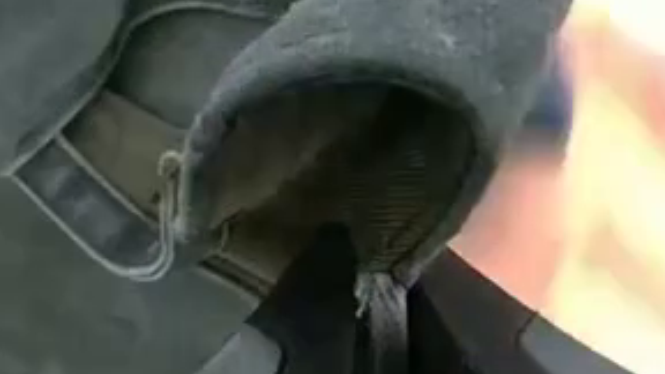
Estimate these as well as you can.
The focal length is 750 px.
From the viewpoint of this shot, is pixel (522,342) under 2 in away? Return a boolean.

False

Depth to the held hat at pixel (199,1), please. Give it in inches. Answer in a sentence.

The camera is 6.2 in from the held hat at pixel (199,1).

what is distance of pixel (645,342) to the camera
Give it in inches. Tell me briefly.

About 14.4 in.

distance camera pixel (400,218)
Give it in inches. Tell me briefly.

Somewhere near 3.8 in.

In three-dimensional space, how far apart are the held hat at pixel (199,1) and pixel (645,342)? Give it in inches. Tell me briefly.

About 11.6 in apart.

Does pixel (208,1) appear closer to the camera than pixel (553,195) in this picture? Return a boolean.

True

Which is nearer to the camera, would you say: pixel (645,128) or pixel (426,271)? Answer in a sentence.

Pixel (426,271) is closest.

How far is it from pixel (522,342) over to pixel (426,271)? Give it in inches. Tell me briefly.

Around 0.8 in.

